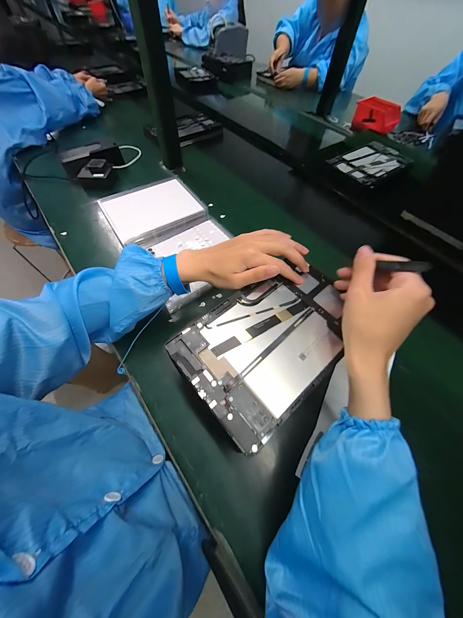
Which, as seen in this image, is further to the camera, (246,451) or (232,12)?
(232,12)

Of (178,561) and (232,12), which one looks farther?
(232,12)

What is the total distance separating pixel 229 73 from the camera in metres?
1.04

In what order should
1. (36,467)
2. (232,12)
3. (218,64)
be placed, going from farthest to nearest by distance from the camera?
(232,12) → (218,64) → (36,467)

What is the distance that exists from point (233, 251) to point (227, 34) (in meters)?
1.57

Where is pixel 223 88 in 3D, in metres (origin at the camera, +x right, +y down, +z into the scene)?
(-0.041, -1.072, 1.052)

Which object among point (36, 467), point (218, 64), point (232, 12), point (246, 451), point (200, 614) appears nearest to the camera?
point (246, 451)

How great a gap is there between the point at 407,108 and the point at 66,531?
63.04 inches

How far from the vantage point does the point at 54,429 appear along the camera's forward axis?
271mm

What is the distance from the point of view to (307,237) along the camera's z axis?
57.3cm

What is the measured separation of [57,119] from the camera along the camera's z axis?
26.79 inches

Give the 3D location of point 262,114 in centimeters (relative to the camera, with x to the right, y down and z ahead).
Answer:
(15.3, -96.9, 107.4)

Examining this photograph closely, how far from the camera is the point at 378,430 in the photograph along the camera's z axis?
0.20m

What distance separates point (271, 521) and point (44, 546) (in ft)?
0.75

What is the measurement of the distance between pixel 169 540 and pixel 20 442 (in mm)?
221

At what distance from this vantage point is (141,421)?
44.9cm

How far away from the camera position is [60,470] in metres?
0.26

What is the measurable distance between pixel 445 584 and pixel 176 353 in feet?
1.60

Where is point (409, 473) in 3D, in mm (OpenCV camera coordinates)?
(153, 142, 185)

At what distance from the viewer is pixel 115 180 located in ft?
1.92

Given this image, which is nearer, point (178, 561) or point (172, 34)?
point (178, 561)

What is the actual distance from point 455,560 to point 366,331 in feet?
1.33

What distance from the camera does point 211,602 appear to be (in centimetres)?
38.7
